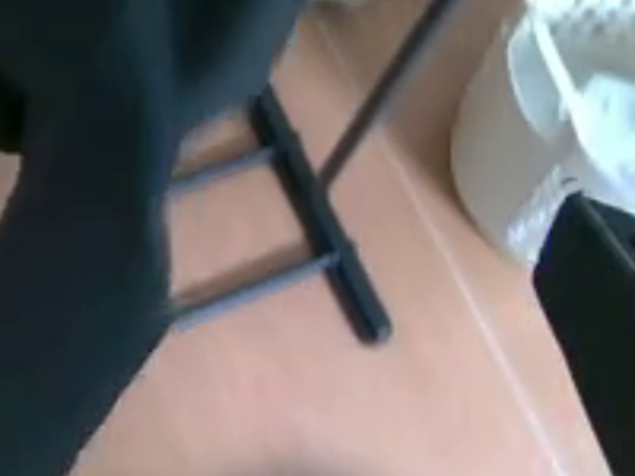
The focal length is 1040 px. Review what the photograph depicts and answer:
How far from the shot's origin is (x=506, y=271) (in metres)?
1.459

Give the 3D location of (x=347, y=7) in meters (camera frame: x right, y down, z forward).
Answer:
(0.034, -0.329, 1.552)

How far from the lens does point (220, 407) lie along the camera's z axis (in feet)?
4.277

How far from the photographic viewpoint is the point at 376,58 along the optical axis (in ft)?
5.032

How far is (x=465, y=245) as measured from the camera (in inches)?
57.47

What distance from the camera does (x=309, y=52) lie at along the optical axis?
1.508 metres

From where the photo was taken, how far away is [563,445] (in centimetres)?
139.0

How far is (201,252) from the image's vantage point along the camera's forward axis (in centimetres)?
137.0

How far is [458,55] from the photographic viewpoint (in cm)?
156.3

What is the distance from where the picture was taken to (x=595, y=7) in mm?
1453
